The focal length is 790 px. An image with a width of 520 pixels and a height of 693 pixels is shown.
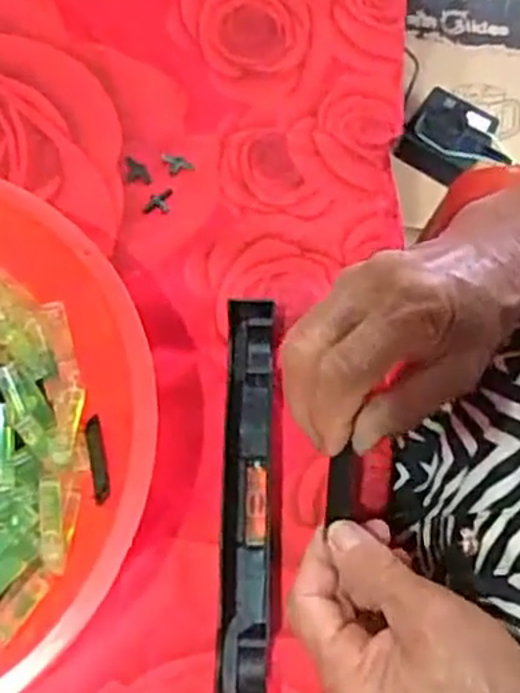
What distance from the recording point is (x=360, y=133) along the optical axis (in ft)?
1.56

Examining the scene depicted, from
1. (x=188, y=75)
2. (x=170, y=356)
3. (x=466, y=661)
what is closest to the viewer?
(x=466, y=661)

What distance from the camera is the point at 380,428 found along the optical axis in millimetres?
333

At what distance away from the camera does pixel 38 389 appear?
0.39 m

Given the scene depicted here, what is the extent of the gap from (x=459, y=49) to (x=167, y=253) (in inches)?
23.54

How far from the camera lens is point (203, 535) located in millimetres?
394

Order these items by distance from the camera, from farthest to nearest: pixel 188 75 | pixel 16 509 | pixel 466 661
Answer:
1. pixel 188 75
2. pixel 16 509
3. pixel 466 661

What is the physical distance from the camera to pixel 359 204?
45.7 centimetres

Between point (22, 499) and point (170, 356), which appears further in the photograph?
point (170, 356)

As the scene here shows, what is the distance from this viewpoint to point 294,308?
1.425 feet

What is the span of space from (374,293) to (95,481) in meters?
0.16

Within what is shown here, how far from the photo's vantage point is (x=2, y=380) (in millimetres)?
376

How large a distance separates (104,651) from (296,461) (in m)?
0.13

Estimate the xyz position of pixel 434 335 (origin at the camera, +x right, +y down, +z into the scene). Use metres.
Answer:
(0.068, -0.005, 0.309)

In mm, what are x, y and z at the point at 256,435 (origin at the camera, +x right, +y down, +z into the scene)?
(-2, 44, 405)

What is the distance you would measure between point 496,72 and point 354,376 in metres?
0.69

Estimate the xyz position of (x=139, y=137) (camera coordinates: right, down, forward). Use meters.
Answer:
(-0.072, -0.125, 0.465)

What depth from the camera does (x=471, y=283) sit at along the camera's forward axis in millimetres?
319

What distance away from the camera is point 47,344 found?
388mm

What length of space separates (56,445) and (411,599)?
0.17 m

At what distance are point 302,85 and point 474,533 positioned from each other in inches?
11.41

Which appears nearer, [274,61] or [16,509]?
[16,509]

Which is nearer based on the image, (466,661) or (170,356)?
(466,661)
